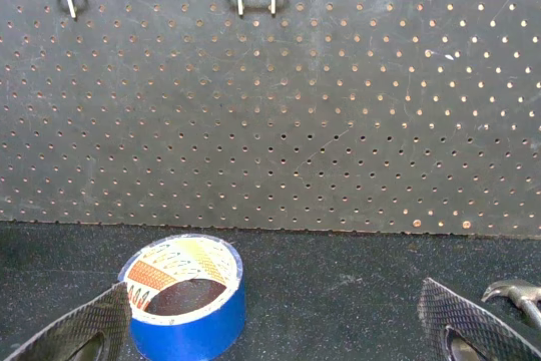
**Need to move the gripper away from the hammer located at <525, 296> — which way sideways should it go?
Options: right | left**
left

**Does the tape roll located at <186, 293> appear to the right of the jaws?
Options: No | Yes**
No

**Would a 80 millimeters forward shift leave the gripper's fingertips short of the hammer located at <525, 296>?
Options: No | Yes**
Yes

